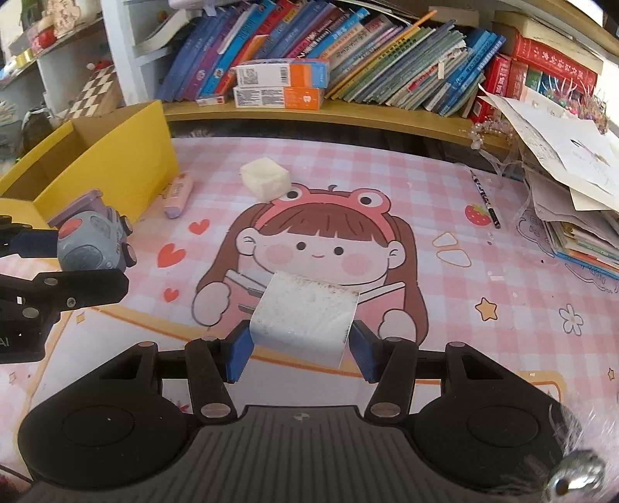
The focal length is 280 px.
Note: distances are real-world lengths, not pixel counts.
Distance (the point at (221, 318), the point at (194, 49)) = 50 centimetres.
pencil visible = Yes.
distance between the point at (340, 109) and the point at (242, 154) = 18 centimetres.
